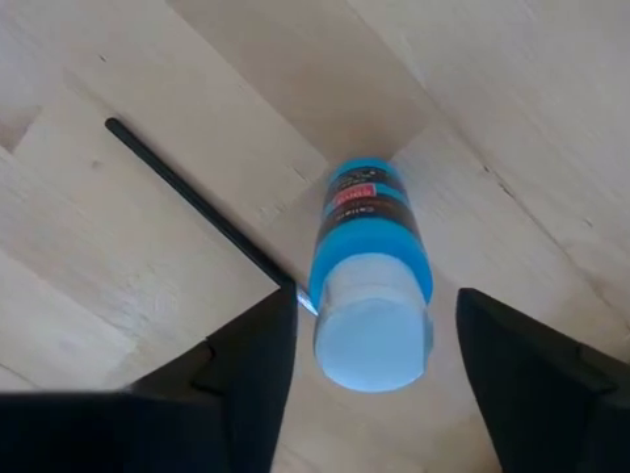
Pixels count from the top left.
lens-to-paintbrush distance - 185mm
distance between the paintbrush at column 198, row 204 and the blue paint pot at column 370, row 275 - 112mm
the blue paint pot z distance from camera - 100mm
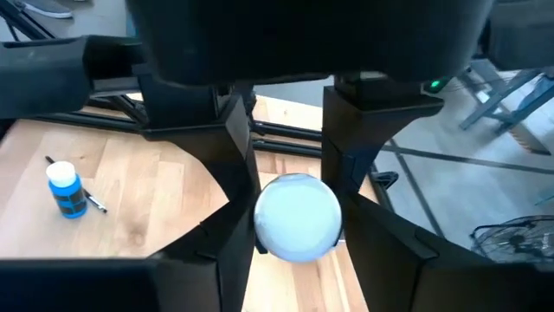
lens-to-white cap distance - 87mm
